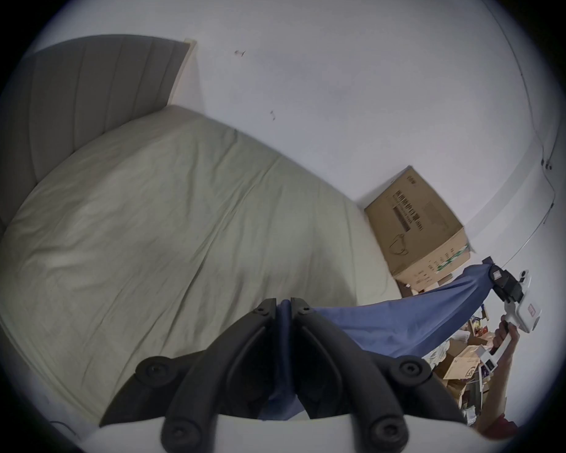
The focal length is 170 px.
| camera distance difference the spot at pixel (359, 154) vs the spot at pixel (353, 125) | 13 cm. |
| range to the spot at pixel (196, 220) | 38 cm. |
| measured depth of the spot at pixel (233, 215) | 45 cm. |
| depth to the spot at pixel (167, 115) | 59 cm. |
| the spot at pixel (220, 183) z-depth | 50 cm. |
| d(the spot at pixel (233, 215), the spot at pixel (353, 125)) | 85 cm. |
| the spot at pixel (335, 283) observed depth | 52 cm. |
